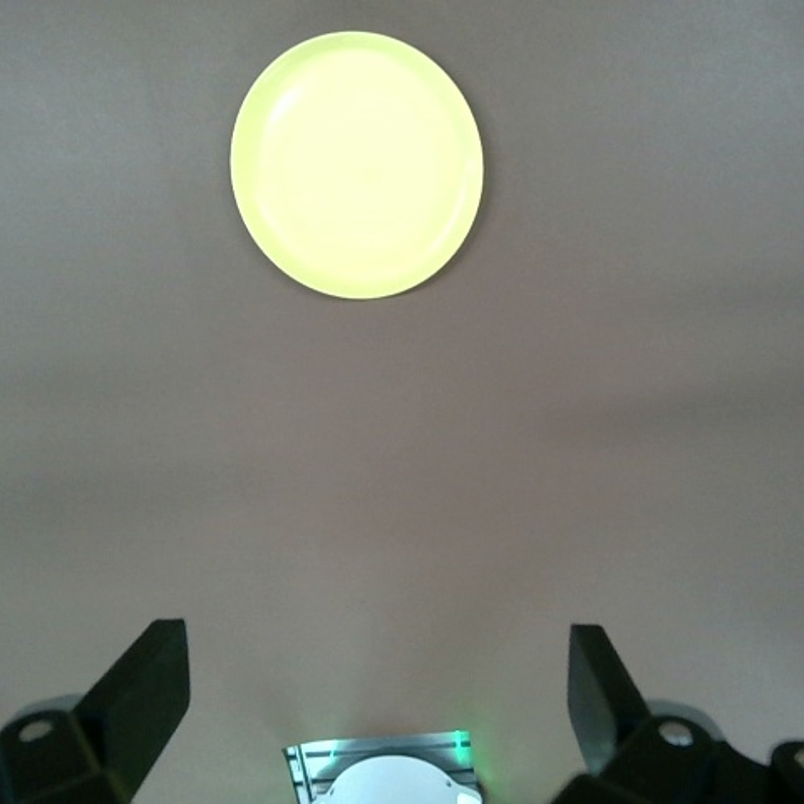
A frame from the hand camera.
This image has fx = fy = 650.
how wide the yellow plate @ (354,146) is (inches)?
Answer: about 7.2in
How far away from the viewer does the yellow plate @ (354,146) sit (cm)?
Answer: about 47.7cm
